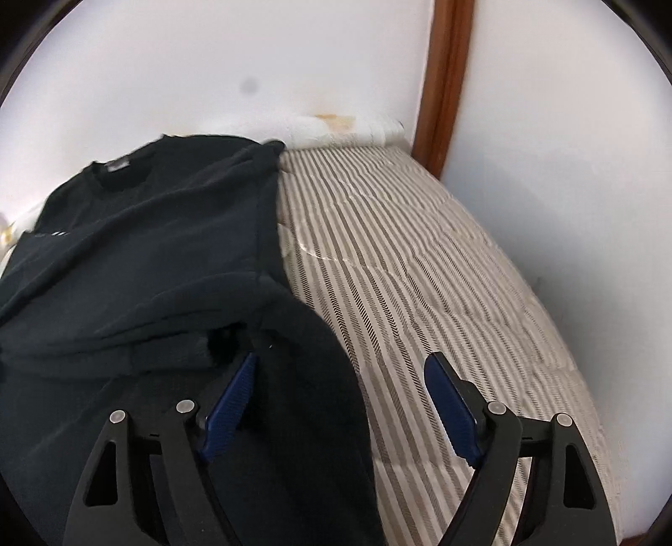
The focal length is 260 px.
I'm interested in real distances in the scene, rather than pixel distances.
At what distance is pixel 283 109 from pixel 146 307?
0.37 meters

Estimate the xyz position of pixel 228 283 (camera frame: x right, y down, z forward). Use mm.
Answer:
(-56, -1, 123)

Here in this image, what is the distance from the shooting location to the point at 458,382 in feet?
0.26

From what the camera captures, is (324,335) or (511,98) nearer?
(324,335)

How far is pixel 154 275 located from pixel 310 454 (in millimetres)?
155

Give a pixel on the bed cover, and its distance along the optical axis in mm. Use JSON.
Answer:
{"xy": [420, 273], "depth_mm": 192}

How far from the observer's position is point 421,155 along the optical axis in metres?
0.43

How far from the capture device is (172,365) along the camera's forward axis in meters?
0.12

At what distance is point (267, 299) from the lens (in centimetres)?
12.5

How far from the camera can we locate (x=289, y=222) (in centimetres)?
22.0

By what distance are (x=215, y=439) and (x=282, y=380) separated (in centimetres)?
5.4

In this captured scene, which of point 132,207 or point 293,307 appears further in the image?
point 132,207

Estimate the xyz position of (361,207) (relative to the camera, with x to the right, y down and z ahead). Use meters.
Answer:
(0.020, -0.076, 0.242)

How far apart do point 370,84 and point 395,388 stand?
1.459 ft

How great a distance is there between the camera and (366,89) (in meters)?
0.34

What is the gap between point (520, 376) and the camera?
139 millimetres

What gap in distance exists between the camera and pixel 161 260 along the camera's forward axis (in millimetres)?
160

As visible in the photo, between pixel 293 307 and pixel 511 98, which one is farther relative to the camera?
pixel 511 98
